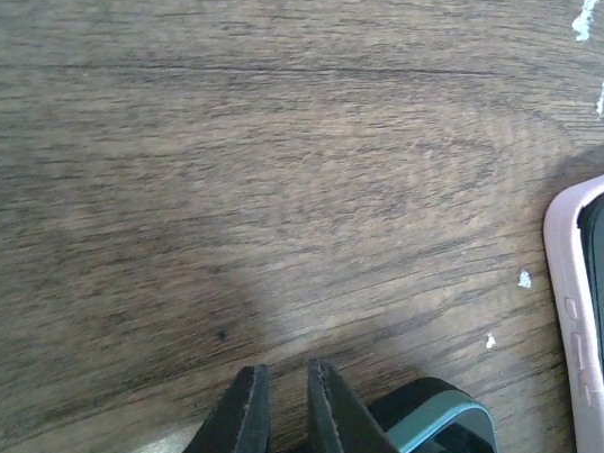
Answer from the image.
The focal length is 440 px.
If an object at the centre and the pink case at (562, 233) were listed from left to right, would the pink case at (562, 233) be listed after or before the centre object?
=> after
If grasping right here misses the phone at (592, 224), was the gripper too far to the left or right in the camera view?
=> left
